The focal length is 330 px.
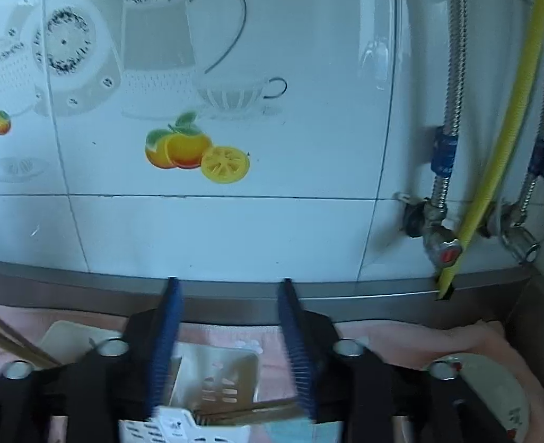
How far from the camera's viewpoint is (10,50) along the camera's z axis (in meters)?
0.22

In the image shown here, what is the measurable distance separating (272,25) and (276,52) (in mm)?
25

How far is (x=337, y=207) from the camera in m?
0.33

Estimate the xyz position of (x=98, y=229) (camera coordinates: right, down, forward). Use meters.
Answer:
(-0.194, 0.010, 0.330)

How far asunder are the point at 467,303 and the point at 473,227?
12.3 centimetres

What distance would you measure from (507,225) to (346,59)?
10.54 inches

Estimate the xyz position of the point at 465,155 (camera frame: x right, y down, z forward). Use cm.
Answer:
(21.5, -6.8, 30.8)

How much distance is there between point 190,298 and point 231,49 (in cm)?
26.5

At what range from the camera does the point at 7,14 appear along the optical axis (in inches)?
7.70

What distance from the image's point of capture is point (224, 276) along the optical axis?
37.1 centimetres

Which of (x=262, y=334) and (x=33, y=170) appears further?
(x=262, y=334)

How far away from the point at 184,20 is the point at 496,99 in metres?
0.33

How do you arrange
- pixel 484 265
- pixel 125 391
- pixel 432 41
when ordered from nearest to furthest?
pixel 125 391 < pixel 432 41 < pixel 484 265

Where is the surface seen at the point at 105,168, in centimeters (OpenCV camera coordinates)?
(-16.6, -5.3, 29.4)

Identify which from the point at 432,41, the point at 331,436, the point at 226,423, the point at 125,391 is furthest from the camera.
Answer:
the point at 331,436

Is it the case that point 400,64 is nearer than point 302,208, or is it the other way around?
point 400,64

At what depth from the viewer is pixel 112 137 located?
0.28m

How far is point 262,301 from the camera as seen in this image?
36.1 centimetres

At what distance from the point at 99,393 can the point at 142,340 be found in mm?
24

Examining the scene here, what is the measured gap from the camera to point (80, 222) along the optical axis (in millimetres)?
324

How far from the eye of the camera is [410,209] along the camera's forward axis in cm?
33.3

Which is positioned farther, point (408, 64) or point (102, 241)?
point (102, 241)

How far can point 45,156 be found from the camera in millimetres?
281
